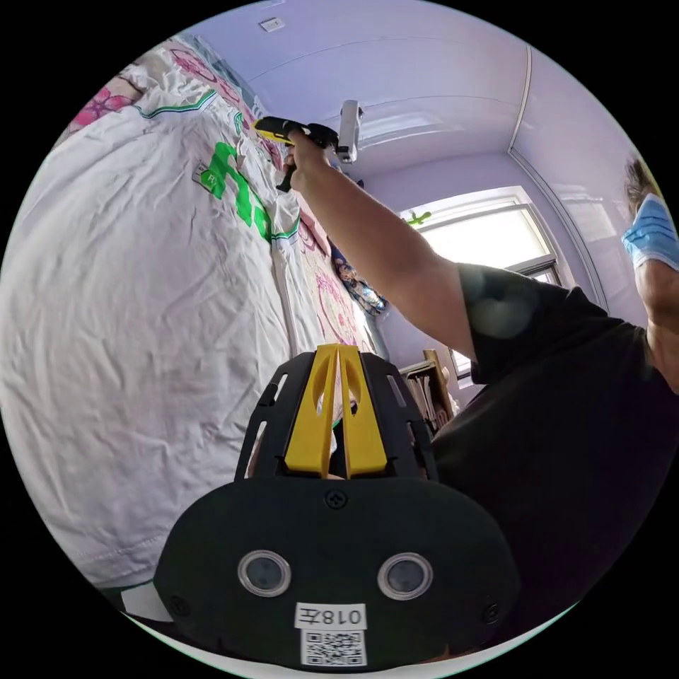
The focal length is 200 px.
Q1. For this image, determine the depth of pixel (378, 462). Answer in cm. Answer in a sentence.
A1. Looking through the camera, pixel (378, 462) is about 6.2 cm away.

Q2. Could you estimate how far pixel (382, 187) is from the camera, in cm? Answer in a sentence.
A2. The depth at pixel (382, 187) is 168.9 cm.

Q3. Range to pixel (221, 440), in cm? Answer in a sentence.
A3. Pixel (221, 440) has a depth from the camera of 13.7 cm.

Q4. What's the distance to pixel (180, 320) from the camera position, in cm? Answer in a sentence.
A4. Relative to the camera, pixel (180, 320) sits at a depth of 12.2 cm.

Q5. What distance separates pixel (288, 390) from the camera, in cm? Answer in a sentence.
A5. The camera is separated from pixel (288, 390) by 8.9 cm.

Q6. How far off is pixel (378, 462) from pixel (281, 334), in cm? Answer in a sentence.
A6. The real-world distance between pixel (281, 334) and pixel (378, 462) is approximately 23.0 cm.

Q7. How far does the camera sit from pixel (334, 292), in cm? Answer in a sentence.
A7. In this image, the depth of pixel (334, 292) is roughly 73.1 cm.

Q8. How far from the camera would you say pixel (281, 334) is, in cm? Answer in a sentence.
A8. The range from the camera to pixel (281, 334) is 26.3 cm.

